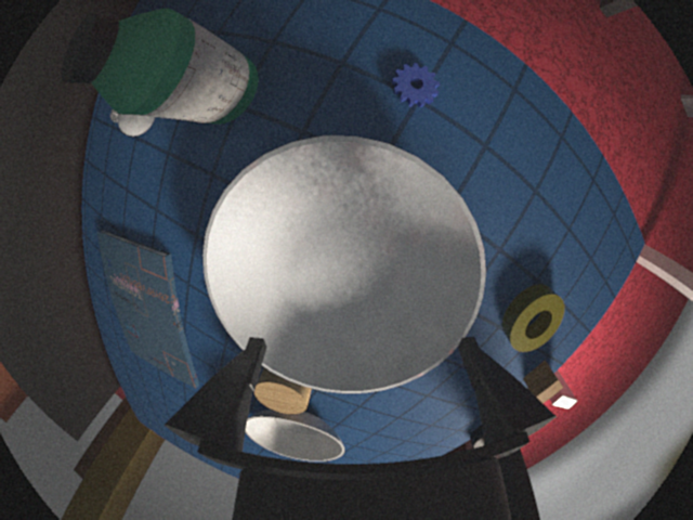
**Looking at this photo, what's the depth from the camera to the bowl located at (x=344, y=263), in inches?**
about 6.8 in

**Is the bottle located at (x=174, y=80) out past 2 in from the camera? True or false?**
true

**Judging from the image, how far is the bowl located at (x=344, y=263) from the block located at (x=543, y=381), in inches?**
about 10.4 in

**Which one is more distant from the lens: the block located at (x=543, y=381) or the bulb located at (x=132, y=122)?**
the block

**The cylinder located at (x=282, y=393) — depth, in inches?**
about 7.7 in

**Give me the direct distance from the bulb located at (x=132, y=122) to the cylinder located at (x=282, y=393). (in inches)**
about 10.7 in

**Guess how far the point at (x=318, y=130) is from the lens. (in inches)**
about 5.6 in

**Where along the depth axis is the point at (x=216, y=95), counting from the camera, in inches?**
about 3.9 in

